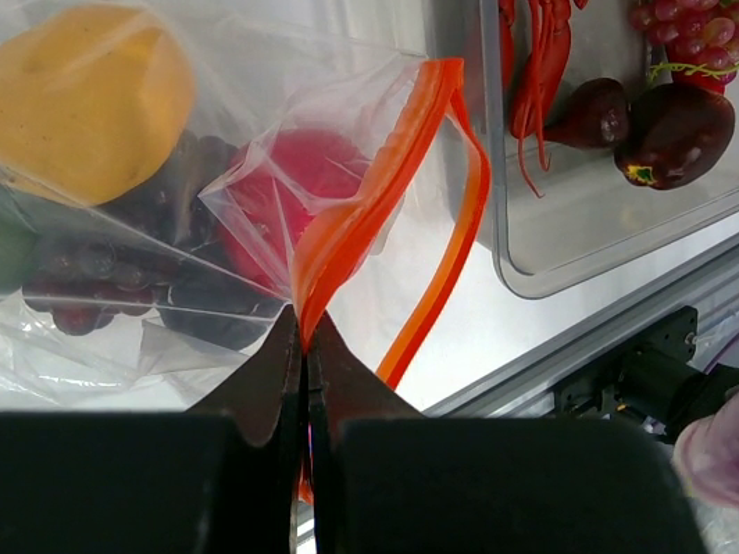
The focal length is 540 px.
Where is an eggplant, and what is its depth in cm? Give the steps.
Pixel: (682, 122)
Edge pixels: (658, 189), (694, 86)
Size in pixels = sqrt((694 - 658)^2 + (189 - 86)^2) = 109 px
Physical size ≈ 8.1 cm
Distance = focal length * physical size / size in pixels = 540 * 8.1 / 109 = 40.1 cm
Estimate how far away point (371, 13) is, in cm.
33.9
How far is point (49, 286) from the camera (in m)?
0.289
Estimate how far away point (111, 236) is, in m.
0.287
